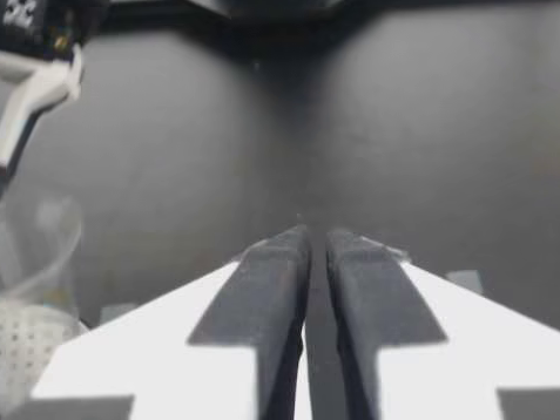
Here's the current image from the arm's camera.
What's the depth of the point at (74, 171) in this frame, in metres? approximately 0.535 metres
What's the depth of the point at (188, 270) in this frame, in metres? approximately 0.470 metres
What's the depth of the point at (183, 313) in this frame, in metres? approximately 0.079 metres
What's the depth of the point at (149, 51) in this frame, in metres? approximately 0.623 metres
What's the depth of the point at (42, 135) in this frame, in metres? approximately 0.564 metres
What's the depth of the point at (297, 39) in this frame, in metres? approximately 0.619 metres
